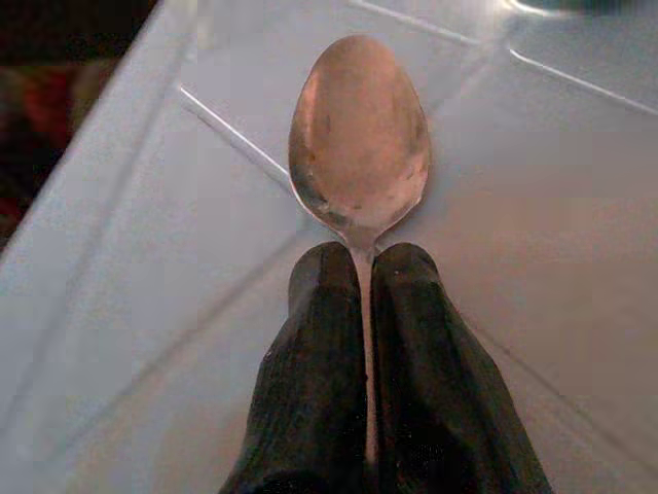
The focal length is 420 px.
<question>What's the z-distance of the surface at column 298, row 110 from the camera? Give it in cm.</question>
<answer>Somewhere near 12.5 cm.</answer>
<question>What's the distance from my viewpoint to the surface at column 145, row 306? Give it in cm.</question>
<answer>It's about 11.1 cm away.</answer>
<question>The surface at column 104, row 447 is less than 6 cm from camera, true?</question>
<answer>no</answer>
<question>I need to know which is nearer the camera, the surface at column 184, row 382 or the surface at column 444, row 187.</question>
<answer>That's the surface at column 184, row 382.</answer>
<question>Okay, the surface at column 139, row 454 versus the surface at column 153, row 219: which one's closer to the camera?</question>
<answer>It looks like the surface at column 139, row 454 is nearer.</answer>
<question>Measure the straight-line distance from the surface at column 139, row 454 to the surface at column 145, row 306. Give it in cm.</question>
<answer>Around 3.7 cm.</answer>
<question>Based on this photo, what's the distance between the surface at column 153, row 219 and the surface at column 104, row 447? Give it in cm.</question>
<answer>Roughly 6.5 cm in a straight line.</answer>
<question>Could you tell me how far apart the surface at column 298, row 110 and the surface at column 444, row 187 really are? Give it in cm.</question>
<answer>Around 4.9 cm, point to point.</answer>
